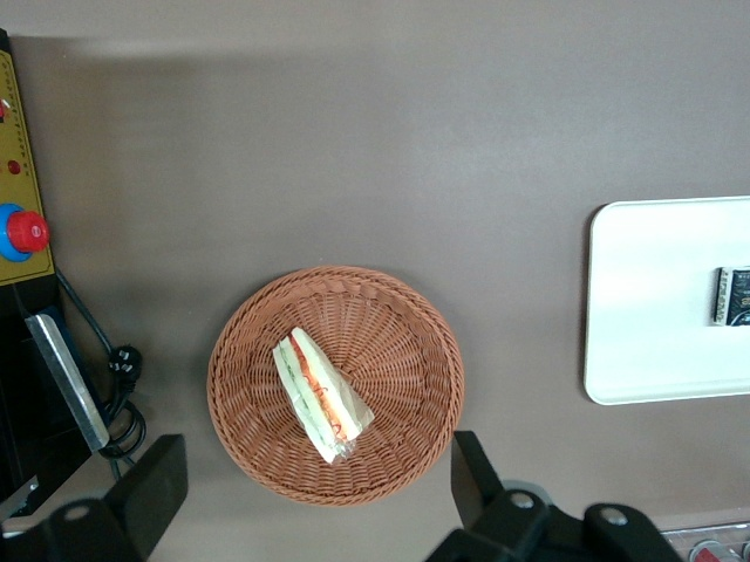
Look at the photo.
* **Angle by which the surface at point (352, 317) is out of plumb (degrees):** 86
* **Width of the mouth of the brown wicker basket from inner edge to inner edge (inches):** 10.7
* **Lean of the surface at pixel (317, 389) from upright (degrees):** 49
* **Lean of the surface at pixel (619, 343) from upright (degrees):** 89
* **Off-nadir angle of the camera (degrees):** 11
